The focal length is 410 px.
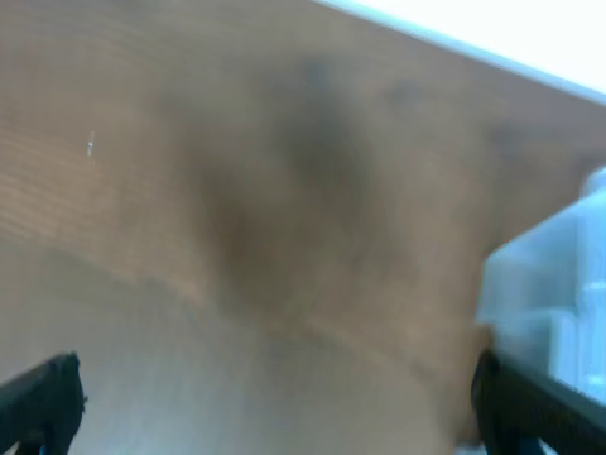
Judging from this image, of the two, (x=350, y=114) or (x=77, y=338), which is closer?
(x=77, y=338)

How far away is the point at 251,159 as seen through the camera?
363 mm

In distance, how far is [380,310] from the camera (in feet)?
1.132

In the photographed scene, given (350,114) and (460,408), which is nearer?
(460,408)

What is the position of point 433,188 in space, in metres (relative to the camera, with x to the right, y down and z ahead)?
(0.121, -0.036, 0.395)

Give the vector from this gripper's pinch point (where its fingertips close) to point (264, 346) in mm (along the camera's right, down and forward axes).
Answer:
(-21, 58, 220)

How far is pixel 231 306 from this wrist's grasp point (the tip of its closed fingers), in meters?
0.230

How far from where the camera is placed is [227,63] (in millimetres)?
391

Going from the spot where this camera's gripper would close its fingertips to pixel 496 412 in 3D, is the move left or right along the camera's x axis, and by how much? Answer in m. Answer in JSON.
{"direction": "right", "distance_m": 0.046}

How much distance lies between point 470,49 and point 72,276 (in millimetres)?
456

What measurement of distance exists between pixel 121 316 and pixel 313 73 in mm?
286

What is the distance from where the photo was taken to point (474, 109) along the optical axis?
17.20 inches

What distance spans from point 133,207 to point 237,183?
8.9cm

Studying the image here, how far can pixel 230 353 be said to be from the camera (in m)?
0.307

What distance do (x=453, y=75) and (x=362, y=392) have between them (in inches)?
13.19

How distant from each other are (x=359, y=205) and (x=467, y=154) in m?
0.131

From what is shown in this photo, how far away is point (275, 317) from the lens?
323 millimetres

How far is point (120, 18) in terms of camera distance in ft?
1.253

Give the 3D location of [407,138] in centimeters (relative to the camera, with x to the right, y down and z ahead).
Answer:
(10.0, -8.6, 40.7)

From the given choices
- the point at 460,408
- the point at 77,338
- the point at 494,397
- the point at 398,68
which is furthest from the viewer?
the point at 398,68

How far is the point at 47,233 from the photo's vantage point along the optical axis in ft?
0.997

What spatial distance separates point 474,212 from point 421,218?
0.179 ft

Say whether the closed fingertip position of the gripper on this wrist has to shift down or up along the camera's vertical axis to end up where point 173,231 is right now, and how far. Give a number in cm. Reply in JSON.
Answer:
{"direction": "up", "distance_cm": 3.0}

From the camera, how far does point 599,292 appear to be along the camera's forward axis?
23.2cm

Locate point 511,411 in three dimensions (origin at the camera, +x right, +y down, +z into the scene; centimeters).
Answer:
(3.9, 3.4, 7.9)

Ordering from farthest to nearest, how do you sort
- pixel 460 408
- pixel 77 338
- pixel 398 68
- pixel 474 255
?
pixel 398 68
pixel 474 255
pixel 460 408
pixel 77 338

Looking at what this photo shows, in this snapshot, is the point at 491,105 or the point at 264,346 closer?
the point at 264,346
